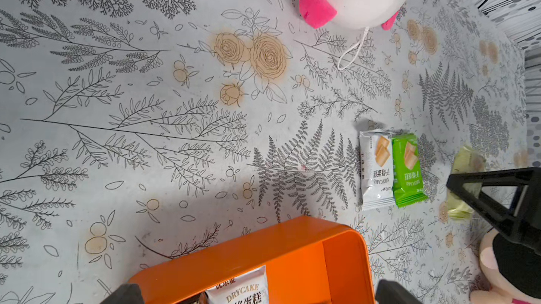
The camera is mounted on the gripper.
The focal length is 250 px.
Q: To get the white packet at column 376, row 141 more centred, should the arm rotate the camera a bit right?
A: yes
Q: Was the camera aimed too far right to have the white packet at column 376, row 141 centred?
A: no
